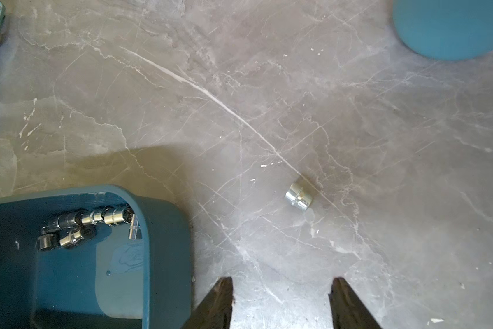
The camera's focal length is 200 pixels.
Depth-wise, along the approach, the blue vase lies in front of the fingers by 12 centimeters.
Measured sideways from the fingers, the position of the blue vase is 13 centimeters right.
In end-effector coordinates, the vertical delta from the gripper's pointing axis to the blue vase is 11 centimeters up.
